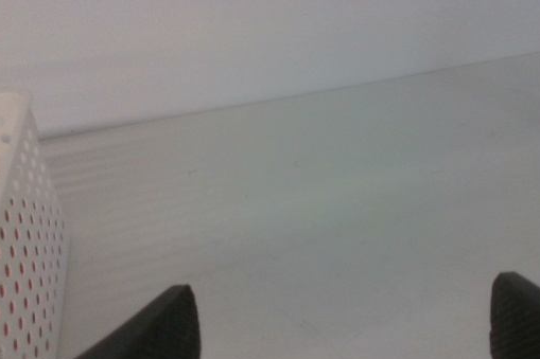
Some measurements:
How far are the gripper fingertips from the dustbin at pixel <21, 244>? (in inches)
I estimate 11.3 inches.
